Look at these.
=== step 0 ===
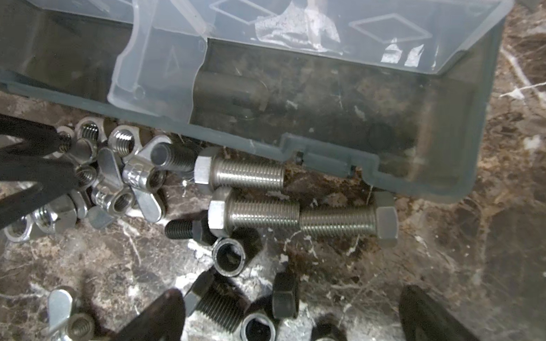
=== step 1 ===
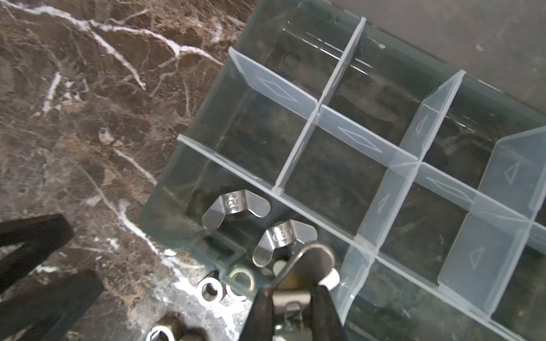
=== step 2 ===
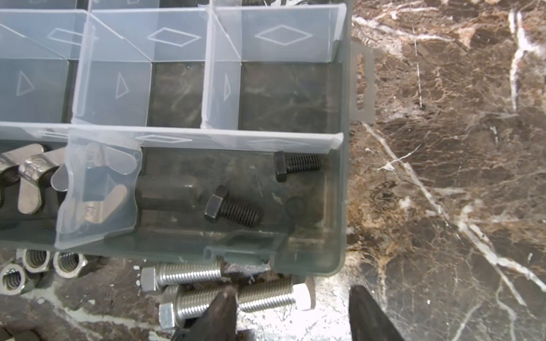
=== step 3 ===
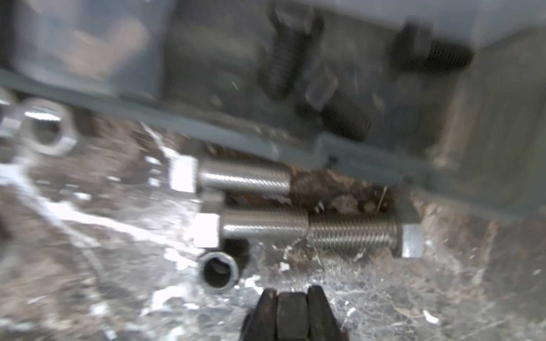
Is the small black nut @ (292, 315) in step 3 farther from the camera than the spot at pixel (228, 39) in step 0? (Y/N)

N.

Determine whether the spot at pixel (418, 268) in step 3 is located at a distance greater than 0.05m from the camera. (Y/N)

Y.

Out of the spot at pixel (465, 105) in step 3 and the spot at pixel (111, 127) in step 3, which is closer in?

The spot at pixel (465, 105) in step 3.

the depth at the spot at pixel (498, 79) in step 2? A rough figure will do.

0.15m.

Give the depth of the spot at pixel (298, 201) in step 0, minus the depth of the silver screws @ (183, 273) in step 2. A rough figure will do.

-0.02m.

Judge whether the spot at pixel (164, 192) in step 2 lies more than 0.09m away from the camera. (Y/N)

Y.

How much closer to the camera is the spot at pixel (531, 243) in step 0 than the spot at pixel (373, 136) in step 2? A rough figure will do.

0.06m.

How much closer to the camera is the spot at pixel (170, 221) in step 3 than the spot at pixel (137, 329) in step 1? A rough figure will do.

0.09m.

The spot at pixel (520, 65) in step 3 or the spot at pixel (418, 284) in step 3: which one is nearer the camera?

The spot at pixel (520, 65) in step 3.

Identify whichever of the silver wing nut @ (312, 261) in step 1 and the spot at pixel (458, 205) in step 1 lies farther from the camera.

The spot at pixel (458, 205) in step 1.

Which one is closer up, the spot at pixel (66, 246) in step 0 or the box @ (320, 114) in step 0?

The box @ (320, 114) in step 0.

